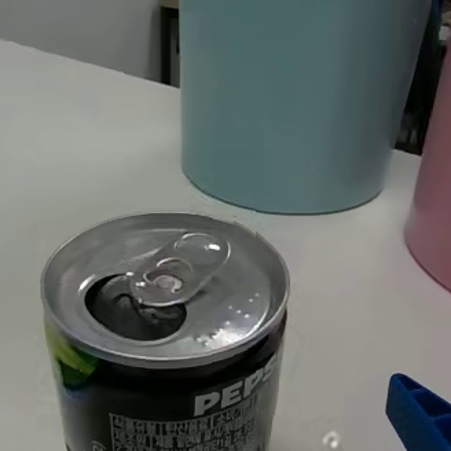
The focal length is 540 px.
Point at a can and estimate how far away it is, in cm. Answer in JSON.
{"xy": [169, 418], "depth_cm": 10.2}
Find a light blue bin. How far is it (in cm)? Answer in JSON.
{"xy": [300, 7], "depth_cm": 27.7}
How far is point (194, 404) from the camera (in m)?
0.100
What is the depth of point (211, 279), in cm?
11.6
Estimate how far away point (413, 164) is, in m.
0.414
